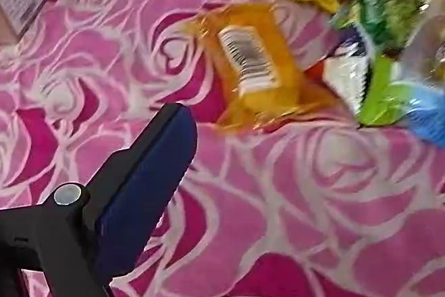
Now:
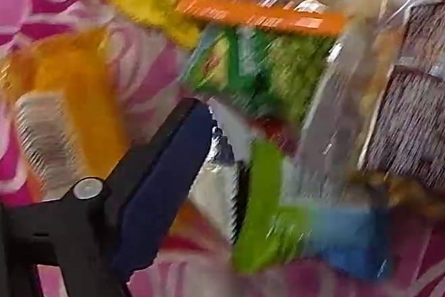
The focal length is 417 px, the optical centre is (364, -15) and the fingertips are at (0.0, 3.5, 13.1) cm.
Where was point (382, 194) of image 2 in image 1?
out of view
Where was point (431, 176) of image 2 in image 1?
out of view
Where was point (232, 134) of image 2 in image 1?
[366, 42]
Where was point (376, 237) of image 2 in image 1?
out of view
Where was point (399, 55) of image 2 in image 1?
out of view
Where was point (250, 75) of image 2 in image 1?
[373, 23]
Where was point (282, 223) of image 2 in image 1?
[391, 95]
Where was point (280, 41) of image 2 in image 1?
[392, 2]
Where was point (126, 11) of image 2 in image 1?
out of view
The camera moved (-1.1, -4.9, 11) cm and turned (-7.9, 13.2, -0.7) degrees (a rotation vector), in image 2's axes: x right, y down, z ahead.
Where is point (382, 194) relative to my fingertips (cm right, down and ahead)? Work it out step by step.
Match in image 1: out of view, so can't triangulate
Depth ≈ 13.5 cm
Right of the camera ≈ 0.6 cm
Down from the camera ≈ 7.4 cm
From the fingertips = (right, down, depth) - fingertips = (0.6, 7.4, 13.5) - (0.0, 3.5, 13.1) = (0.6, 3.9, 0.4) cm
Between the fingers? no
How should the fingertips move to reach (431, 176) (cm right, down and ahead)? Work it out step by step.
Match in image 1: out of view, so can't triangulate
Depth ≈ 12.6 cm
Right of the camera ≈ 2.2 cm
Down from the camera ≈ 6.3 cm
From the fingertips = (right, down, depth) - fingertips = (2.2, 6.3, 12.6) - (0.0, 3.5, 13.1) = (2.2, 2.8, -0.5) cm
Between the fingers? no
